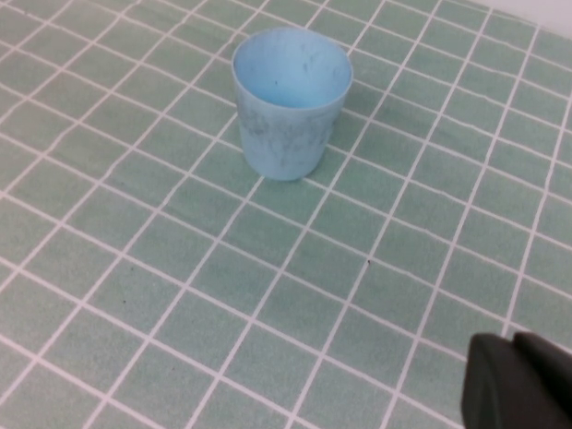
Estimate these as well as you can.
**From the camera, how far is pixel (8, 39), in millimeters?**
about 448 mm

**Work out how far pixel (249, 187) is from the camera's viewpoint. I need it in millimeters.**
about 396 mm

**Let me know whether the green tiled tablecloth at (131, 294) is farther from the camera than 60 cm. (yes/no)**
no

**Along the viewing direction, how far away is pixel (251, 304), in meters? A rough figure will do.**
about 0.35 m

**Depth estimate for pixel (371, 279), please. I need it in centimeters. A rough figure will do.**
about 37 cm

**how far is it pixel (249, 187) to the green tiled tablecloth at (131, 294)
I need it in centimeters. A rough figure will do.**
about 11 cm

